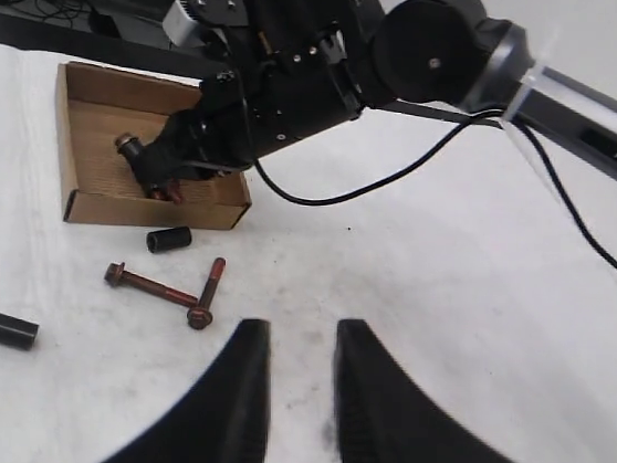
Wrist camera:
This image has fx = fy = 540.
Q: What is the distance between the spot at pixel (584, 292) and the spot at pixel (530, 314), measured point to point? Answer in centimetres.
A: The distance is about 14.6cm.
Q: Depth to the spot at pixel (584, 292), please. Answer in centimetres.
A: About 75.7cm from the camera.
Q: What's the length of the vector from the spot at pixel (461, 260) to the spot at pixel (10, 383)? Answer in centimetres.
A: Just about 49.2cm.
